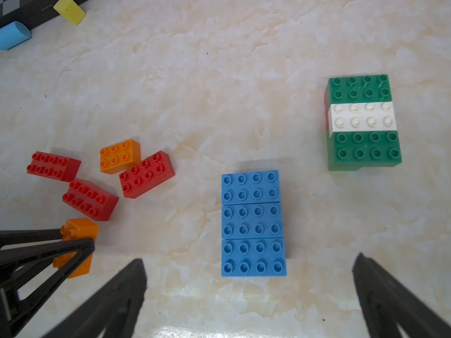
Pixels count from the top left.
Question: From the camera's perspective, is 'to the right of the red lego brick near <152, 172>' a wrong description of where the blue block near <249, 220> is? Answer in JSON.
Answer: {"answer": "no"}

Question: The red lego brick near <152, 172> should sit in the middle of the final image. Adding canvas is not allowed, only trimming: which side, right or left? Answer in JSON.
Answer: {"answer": "right"}

